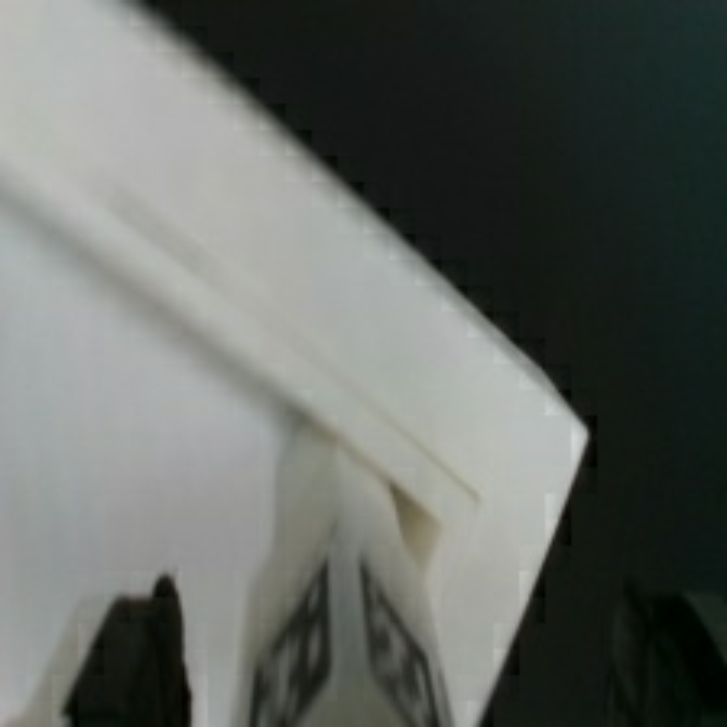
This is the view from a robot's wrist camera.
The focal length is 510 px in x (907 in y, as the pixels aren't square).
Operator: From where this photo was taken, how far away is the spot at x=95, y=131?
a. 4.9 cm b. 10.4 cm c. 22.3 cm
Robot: b
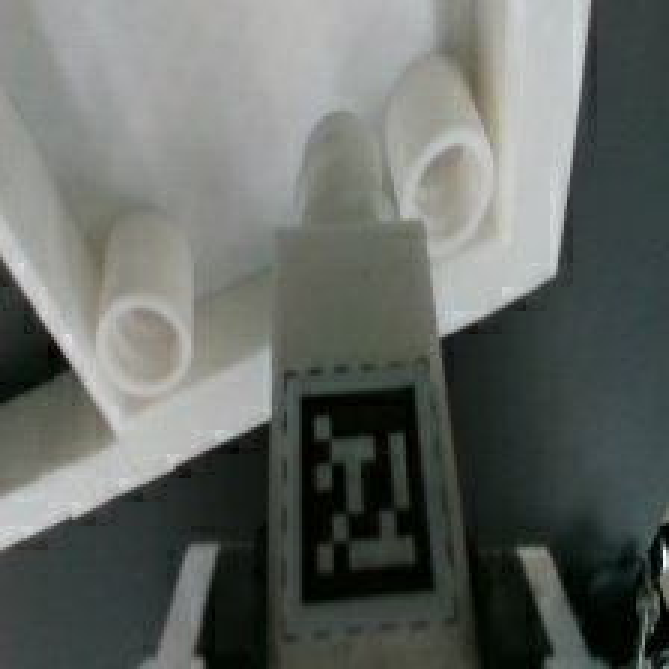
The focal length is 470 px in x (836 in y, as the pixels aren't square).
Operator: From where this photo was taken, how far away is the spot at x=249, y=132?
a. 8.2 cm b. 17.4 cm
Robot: b
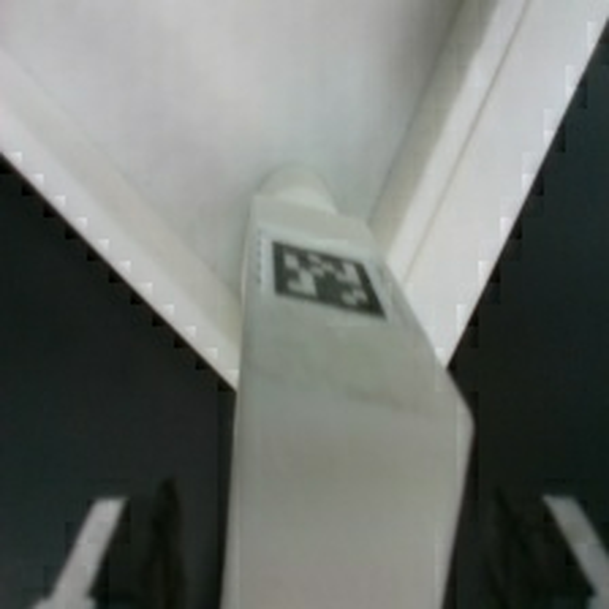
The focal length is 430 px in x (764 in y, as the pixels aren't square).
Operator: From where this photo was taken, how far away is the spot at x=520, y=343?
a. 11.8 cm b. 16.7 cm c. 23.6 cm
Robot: b
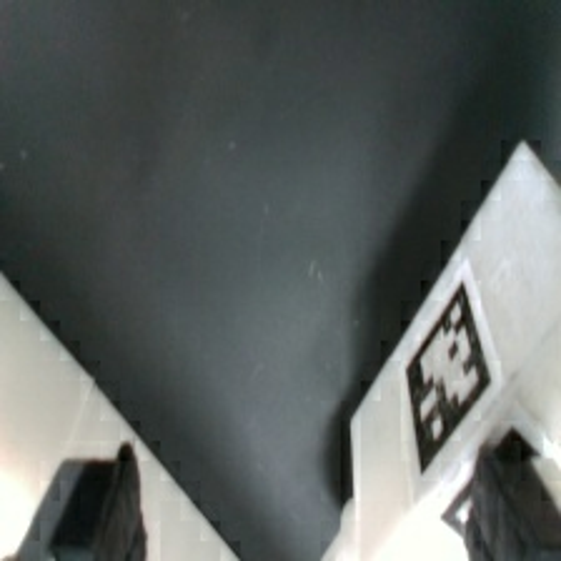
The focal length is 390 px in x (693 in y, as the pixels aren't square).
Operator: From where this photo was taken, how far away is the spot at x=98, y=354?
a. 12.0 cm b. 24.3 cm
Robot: a
